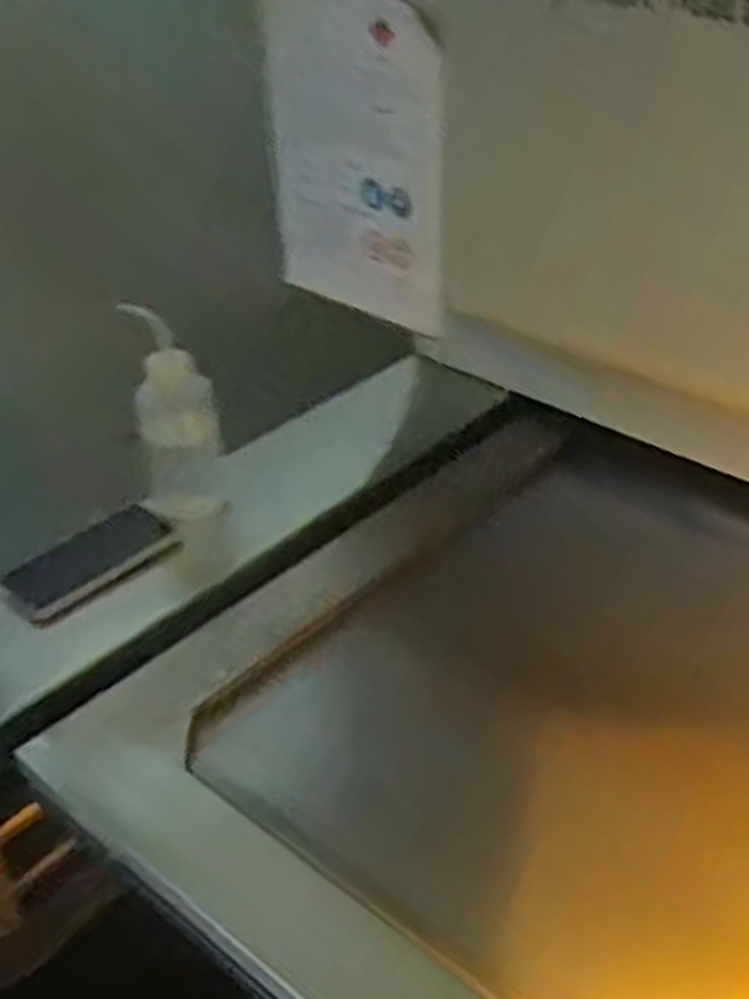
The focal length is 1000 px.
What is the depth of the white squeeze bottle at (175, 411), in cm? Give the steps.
Opposite edges: (146, 307), (178, 521)
Real size ≈ 22.0 cm
Size in the image = √((178 − 146)² + (521 − 307)²) = 216 px
Distance = focal length × real size ÷ size in the image = 1000 × 22.0 ÷ 216 = 101.9 cm
